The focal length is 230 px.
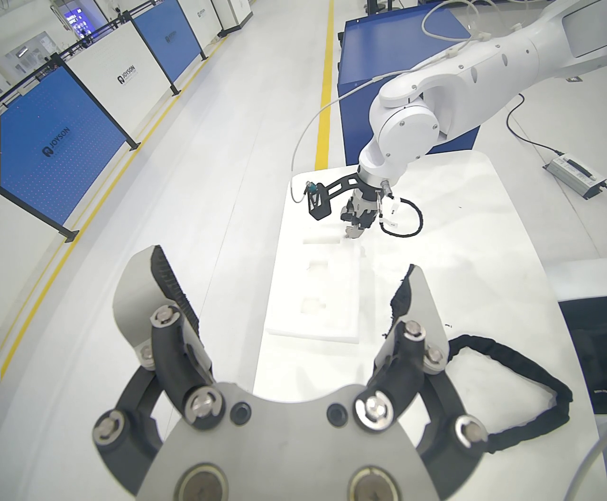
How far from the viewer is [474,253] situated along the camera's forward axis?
491 millimetres

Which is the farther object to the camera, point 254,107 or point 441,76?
point 254,107

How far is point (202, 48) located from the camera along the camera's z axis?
4208mm

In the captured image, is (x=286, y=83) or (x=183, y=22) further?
(x=183, y=22)

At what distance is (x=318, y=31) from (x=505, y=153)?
3591 mm

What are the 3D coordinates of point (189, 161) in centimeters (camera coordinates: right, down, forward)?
(-105.4, -98.0, 232.9)

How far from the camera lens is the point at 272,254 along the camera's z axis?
141.6 cm

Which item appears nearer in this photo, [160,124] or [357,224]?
[357,224]

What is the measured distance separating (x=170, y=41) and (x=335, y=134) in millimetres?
3760

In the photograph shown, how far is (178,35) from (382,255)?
17.283ft

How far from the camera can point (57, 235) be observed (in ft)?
7.158

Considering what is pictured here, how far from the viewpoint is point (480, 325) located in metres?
0.419

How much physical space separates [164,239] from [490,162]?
196.2cm

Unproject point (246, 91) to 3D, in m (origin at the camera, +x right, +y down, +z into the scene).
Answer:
(-0.573, -2.113, 2.864)

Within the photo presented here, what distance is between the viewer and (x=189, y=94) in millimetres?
3460

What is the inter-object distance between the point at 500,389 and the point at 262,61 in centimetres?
439.2

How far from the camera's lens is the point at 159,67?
3.304 meters

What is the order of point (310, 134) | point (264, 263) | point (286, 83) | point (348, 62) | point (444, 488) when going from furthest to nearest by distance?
point (286, 83) → point (310, 134) → point (264, 263) → point (348, 62) → point (444, 488)

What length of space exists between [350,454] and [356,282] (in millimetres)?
460

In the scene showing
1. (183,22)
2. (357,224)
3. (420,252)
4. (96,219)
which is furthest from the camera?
(183,22)

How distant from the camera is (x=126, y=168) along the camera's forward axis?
2710 millimetres

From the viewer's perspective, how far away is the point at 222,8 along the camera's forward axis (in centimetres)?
440.4

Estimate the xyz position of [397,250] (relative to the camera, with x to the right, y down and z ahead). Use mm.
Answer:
(261, -12, 550)
